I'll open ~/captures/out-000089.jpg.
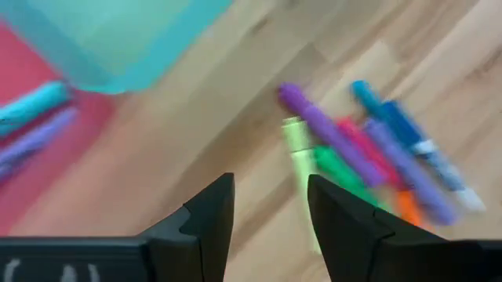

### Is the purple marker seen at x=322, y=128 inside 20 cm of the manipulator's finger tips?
Yes

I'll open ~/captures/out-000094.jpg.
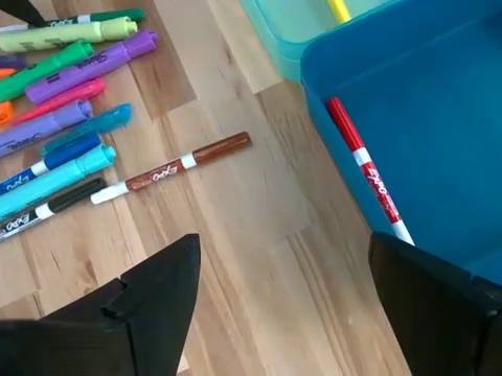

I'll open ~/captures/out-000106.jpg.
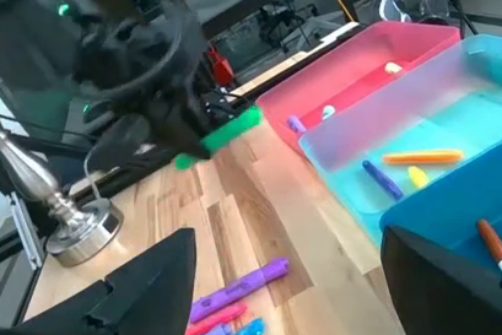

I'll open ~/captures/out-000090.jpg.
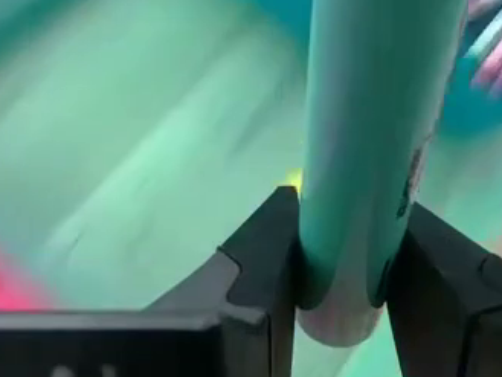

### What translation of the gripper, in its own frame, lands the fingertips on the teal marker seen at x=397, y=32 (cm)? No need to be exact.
0 right; 5 up; 4 back

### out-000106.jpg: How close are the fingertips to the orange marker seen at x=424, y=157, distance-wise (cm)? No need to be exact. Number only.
37

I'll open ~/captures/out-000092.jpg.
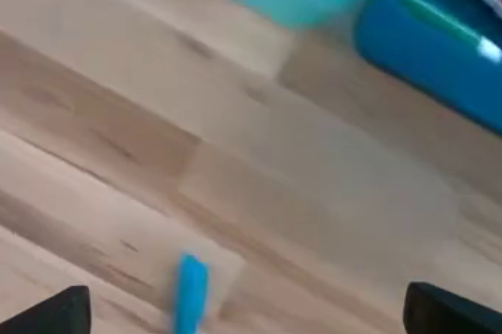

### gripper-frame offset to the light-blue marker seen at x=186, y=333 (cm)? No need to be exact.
2 left; 9 down; 11 forward

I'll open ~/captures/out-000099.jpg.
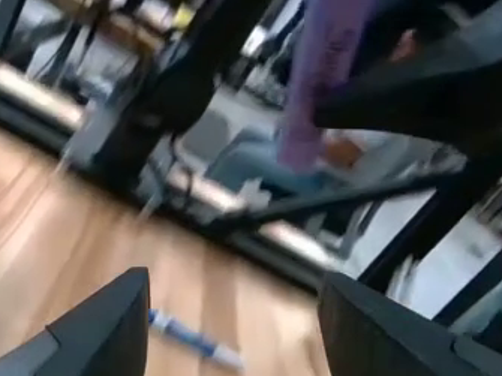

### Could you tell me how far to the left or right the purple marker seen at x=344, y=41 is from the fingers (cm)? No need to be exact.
3 right

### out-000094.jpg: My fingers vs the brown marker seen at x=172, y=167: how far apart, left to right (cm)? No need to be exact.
8 left

